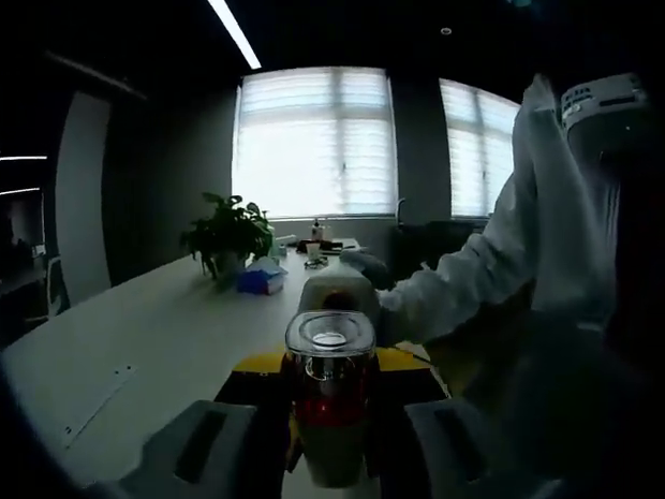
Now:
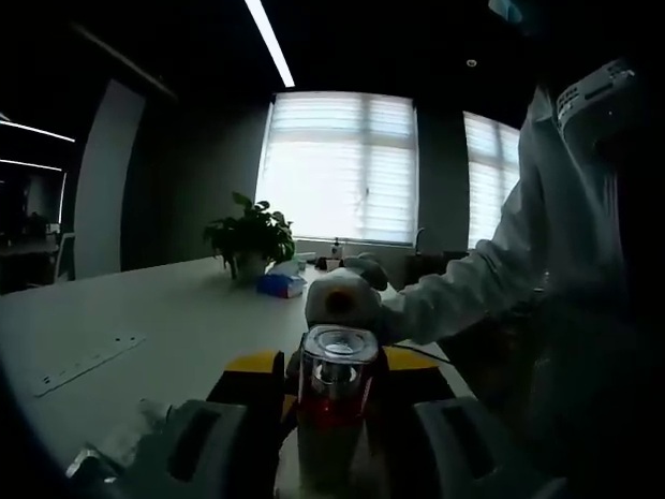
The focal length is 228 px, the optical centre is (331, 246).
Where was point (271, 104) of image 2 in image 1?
[239, 88]
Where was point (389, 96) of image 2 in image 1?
[361, 67]
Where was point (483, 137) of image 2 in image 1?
[460, 103]
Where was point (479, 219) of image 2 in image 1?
[461, 185]
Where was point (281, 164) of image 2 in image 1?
[254, 148]
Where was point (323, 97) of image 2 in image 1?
[291, 75]
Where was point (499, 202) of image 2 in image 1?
[480, 167]
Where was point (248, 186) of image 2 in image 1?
[223, 175]
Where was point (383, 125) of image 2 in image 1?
[356, 97]
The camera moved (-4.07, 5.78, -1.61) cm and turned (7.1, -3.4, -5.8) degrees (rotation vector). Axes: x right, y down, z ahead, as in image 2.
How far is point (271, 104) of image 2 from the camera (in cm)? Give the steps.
Same point in image 1: (239, 88)
Lens distortion: too large to triangulate
Estimated depth ≈ 236.6 cm
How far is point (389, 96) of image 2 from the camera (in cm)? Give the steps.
Same point in image 1: (361, 67)
Lens distortion: too large to triangulate
Estimated depth ≈ 223.3 cm
